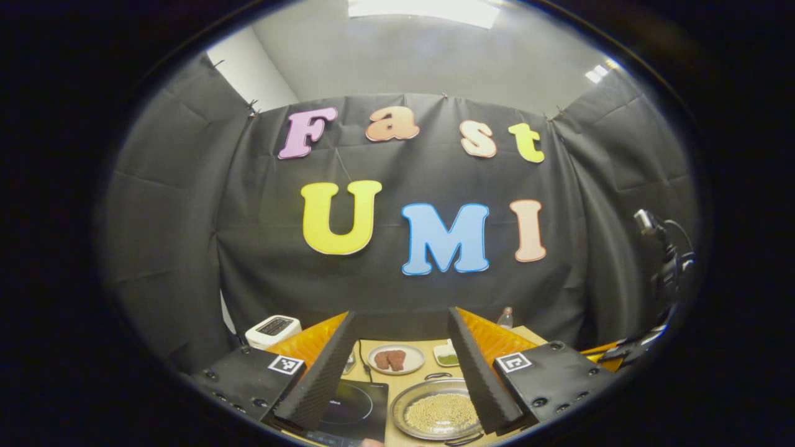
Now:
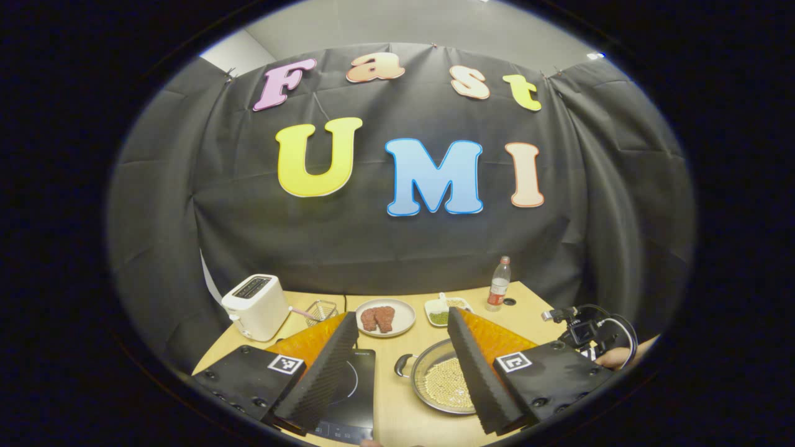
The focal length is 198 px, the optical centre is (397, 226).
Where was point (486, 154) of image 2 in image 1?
[492, 216]
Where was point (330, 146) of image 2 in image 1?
[352, 208]
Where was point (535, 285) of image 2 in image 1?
[538, 327]
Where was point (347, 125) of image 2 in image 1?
[368, 189]
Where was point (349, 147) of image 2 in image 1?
[370, 211]
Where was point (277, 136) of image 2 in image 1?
[302, 192]
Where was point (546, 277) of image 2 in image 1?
[550, 319]
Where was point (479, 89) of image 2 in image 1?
[486, 147]
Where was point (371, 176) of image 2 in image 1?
[388, 238]
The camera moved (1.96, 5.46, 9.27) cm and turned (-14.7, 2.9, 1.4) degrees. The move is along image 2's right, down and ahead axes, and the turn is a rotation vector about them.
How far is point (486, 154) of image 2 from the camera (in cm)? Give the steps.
In image 1: (492, 216)
Lens distortion: too large to triangulate
Depth by eye ≈ 69.8 cm
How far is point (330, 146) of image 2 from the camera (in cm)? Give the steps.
In image 1: (352, 208)
Lens distortion: too large to triangulate
Depth by eye ≈ 66.7 cm
